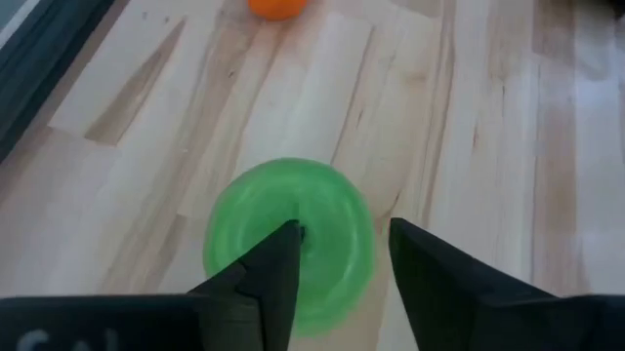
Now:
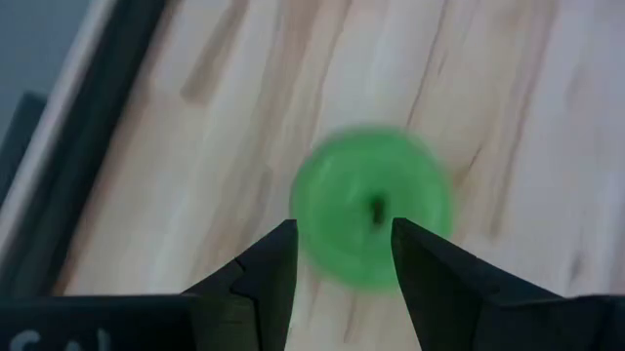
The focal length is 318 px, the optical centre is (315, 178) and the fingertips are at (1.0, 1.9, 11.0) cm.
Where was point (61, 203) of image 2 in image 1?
out of view
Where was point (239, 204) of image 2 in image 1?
[143, 251]
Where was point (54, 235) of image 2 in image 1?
out of view
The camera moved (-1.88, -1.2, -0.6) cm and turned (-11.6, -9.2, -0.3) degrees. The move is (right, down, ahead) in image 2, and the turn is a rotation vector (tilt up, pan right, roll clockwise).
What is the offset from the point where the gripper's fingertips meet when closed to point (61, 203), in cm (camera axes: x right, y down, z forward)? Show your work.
In image 1: out of view, so can't triangulate
Depth by eye ≈ 18.4 cm
Right of the camera ≈ -15.0 cm
Down from the camera ≈ 1.4 cm
Offset = (right, down, depth) - fingertips = (-15.0, 1.4, 18.4) - (1.0, 1.9, 11.0) = (-16.0, -0.5, 7.4) cm
Between the fingers? no
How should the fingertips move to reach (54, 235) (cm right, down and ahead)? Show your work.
In image 1: out of view, so can't triangulate
Depth by eye ≈ 18.4 cm
Right of the camera ≈ -15.4 cm
Down from the camera ≈ 3.3 cm
Offset = (right, down, depth) - fingertips = (-15.4, 3.3, 18.4) - (1.0, 1.9, 11.0) = (-16.4, 1.4, 7.4) cm
Between the fingers? no
